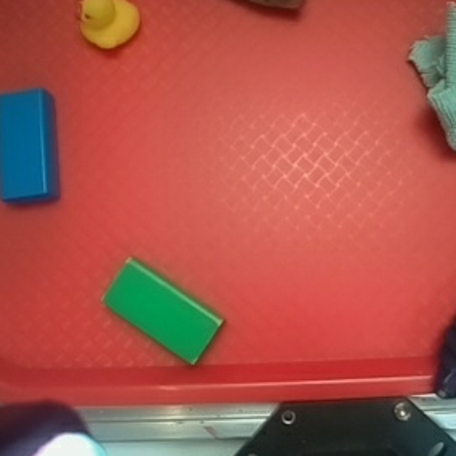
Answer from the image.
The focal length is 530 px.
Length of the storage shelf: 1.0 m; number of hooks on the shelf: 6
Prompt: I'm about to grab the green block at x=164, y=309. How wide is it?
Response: Measured across, the green block at x=164, y=309 comes to 3.1 cm.

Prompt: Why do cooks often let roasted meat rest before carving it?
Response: Resting helps the meat hold on to more of its juices when it is cut.

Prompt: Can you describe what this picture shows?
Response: A textured tray holds a rubber duck, two rectangular blocks and a piece of ribbed cloth, with parts of a dark device at the bottom edge.

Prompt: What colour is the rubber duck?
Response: The rubber duck is yellow.

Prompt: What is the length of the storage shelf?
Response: The storage shelf is 1.0 m long.

